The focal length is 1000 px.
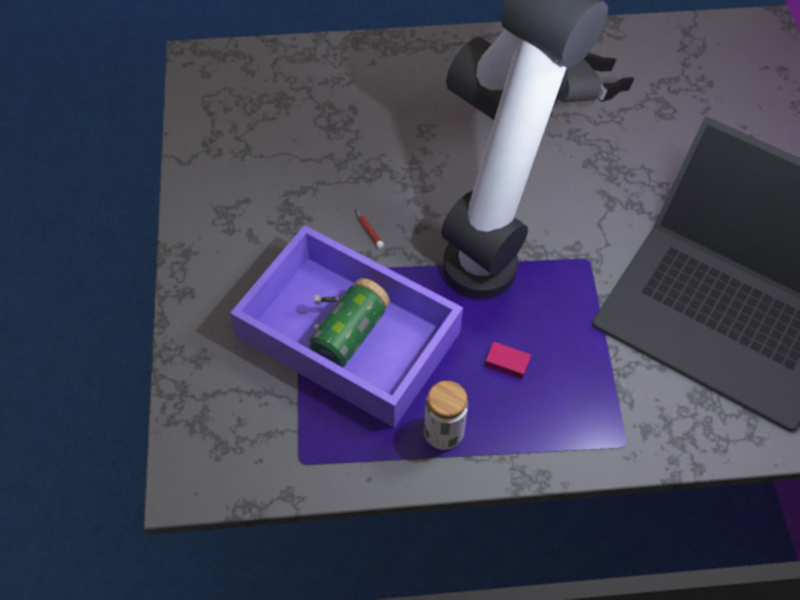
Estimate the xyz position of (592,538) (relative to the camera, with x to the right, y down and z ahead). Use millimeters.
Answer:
(427, 529, 2212)

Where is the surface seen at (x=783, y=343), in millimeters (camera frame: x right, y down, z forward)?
(613, 70, 1594)

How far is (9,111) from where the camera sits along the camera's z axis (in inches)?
113.57

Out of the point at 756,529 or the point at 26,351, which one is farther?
the point at 26,351

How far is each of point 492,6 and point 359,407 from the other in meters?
1.971

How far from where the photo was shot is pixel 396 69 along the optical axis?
1.935m

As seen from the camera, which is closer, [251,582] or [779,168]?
[779,168]

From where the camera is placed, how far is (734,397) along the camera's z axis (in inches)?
60.66

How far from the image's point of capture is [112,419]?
7.738 ft

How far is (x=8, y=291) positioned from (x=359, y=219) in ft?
4.094

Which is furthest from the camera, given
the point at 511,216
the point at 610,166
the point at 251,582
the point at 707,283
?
the point at 251,582

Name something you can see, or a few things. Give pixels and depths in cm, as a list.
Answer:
- block [507, 360]: 156.5 cm

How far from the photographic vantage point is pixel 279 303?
1.637 m

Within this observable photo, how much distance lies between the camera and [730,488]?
2.278 m

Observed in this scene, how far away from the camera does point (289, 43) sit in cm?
197.1

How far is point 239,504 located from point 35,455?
3.443 ft

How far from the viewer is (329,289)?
165.3 cm

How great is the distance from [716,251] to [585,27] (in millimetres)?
567
